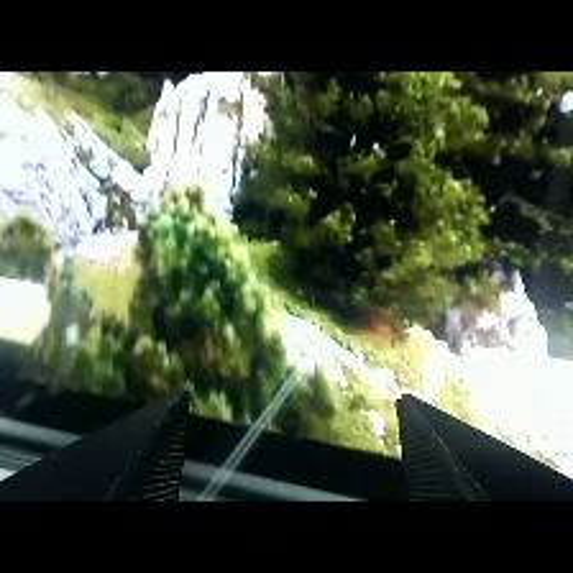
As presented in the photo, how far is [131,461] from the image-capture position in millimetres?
134

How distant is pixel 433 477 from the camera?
0.501 ft

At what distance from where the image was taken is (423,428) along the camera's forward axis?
0.513 feet

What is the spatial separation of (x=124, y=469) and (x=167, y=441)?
0.116 feet

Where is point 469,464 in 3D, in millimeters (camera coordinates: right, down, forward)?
(48, 33, 131)

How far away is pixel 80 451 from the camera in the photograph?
0.413ft

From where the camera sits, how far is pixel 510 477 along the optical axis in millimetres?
117

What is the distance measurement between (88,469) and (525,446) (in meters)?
0.292

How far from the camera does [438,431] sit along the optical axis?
14.8cm

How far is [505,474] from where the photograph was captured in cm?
11.9

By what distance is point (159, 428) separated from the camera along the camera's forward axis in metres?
0.150

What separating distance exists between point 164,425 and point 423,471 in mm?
71

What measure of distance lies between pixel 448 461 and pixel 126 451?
2.99 inches

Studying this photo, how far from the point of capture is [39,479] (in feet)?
0.366

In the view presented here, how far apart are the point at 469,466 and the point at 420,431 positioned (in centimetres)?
2.8

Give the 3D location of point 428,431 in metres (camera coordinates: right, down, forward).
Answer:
(0.045, 0.029, 0.151)

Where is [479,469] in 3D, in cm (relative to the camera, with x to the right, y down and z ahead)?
(4.9, 3.3, 12.7)
